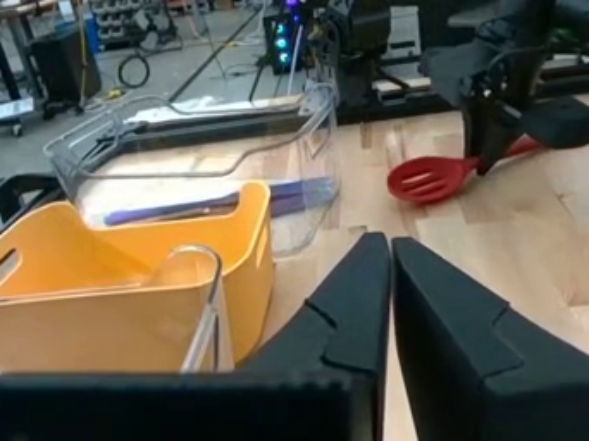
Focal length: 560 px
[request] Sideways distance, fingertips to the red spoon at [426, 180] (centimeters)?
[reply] Right: 7.2cm.
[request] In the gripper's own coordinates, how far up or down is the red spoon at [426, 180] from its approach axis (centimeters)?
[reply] Down: 14.4cm.
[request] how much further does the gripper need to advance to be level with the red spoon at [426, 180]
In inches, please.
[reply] About 15.4in.
